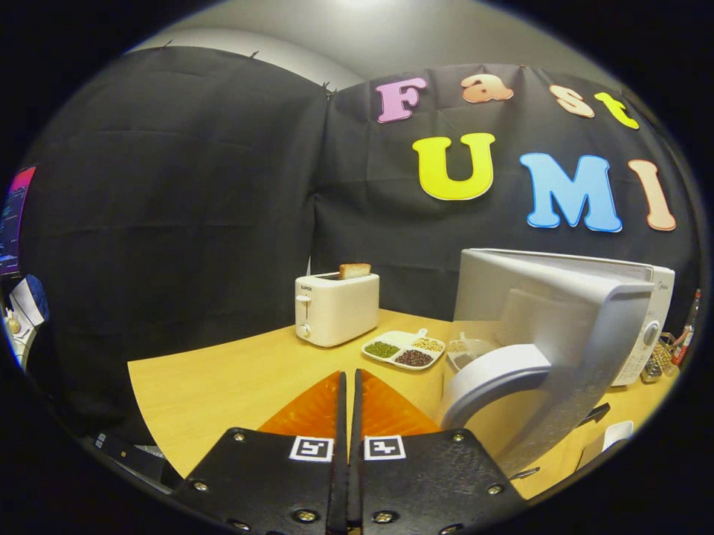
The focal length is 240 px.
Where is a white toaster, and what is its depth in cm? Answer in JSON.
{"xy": [336, 307], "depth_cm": 51.9}
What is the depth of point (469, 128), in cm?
69.0
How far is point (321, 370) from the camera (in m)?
0.439
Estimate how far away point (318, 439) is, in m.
0.067
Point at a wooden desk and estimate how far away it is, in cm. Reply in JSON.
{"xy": [221, 386], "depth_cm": 35.1}
